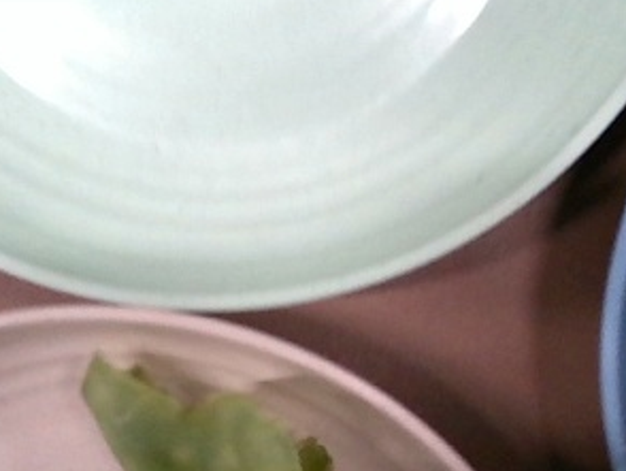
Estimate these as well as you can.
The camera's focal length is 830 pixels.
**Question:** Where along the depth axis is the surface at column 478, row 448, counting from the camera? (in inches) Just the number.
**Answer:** 7.4

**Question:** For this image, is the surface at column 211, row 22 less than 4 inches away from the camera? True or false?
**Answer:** False

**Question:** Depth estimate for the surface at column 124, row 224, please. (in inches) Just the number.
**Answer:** 6.6

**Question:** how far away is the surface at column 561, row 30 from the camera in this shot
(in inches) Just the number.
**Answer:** 6.5

